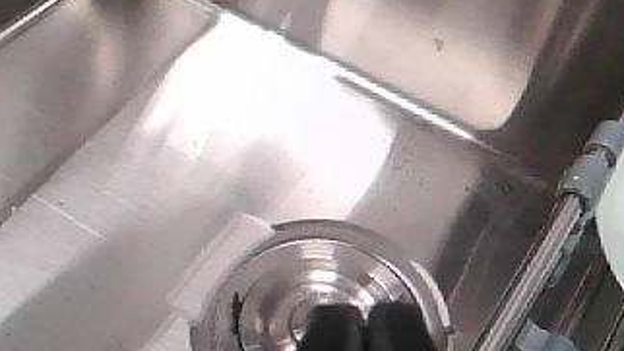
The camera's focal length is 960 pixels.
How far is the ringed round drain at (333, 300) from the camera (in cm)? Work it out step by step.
Real size ≈ 13.0 cm
Edge pixels: (193, 346), (423, 271)
Size in pixels = √((423 - 193)² + (346 - 271)²) = 242 px
Distance = focal length × real size / size in pixels = 960 × 13.0 / 242 = 51.6 cm
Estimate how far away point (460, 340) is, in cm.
50.7
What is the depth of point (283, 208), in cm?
55.2
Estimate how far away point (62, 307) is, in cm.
49.3
